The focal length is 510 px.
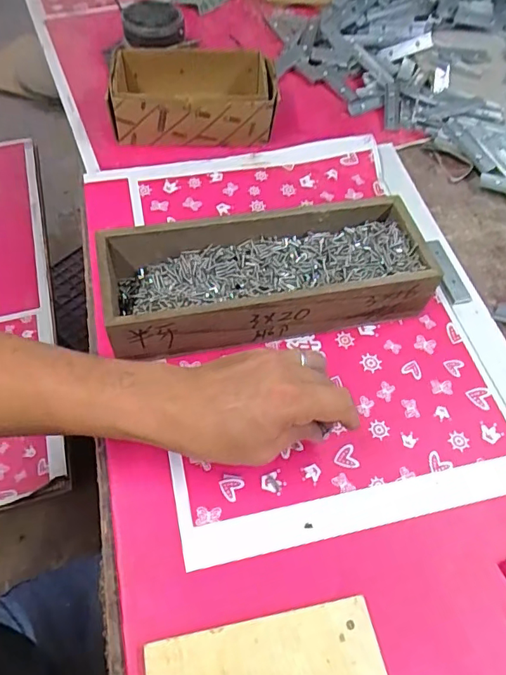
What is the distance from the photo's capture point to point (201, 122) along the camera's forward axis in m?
0.575

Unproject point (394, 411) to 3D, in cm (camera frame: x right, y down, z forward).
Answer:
(11.8, 6.2, 42.6)

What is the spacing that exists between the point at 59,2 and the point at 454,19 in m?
0.599

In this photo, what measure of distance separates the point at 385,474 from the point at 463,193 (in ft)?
1.194

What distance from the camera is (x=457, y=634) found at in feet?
1.102

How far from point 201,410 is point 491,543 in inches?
9.42

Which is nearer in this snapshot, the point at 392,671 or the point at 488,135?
the point at 392,671

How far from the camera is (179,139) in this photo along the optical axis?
59.8 centimetres

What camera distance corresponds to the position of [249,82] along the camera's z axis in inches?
24.77

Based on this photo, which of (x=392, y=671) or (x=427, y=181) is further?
(x=427, y=181)

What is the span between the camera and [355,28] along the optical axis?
28.19 inches

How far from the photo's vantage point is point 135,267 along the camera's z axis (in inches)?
18.39

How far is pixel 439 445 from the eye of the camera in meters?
0.410

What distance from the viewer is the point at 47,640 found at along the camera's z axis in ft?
1.310

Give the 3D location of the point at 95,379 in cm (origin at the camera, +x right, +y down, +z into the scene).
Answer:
(-9.8, 2.6, 31.6)

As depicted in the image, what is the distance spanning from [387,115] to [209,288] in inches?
15.26

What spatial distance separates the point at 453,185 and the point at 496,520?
387 mm

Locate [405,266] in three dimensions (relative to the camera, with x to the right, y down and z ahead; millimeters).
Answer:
(131, -61, 437)

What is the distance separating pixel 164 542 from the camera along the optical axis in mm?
360

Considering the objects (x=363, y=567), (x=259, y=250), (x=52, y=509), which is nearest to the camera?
(x=363, y=567)

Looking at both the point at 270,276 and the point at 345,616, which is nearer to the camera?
the point at 345,616

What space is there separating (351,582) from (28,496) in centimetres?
42.8

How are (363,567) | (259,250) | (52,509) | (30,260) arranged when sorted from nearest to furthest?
(363,567) → (259,250) → (30,260) → (52,509)
